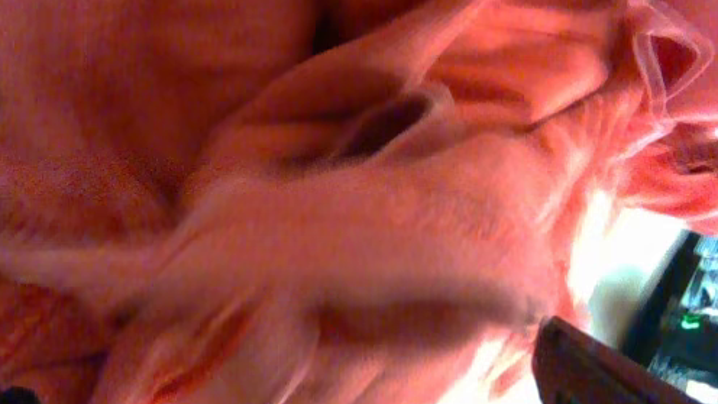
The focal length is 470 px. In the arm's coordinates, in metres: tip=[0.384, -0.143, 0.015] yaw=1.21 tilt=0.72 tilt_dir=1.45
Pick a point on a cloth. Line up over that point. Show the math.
Cloth: at (320, 109)
Where the gripper would land: (335, 343)
Offset right in the picture ~ 0.015 m, ignoring height (the point only appears left of the landing spot because of the viewpoint)
Offset up in the picture ~ 0.043 m
Picture right, in the arm's axes = (cos(yaw), sin(yaw)) = (cos(1.21), sin(1.21)) = (0.353, 0.936)
Picture up, in the arm's axes = (-sin(yaw), cos(yaw)) = (-0.936, 0.353)
Move = offset right * picture right + offset up * picture up = 0.015 * (0.353, 0.936) + 0.043 * (-0.936, 0.353) = (-0.035, 0.029) m
Target = tip + move = (0.384, -0.143) + (-0.035, 0.029) = (0.349, -0.114) m
Distance to move = sqrt((-0.035)**2 + 0.029**2) = 0.045 m
Lined up to begin with (within 0.02 m)? 0.045 >= 0.02, so no
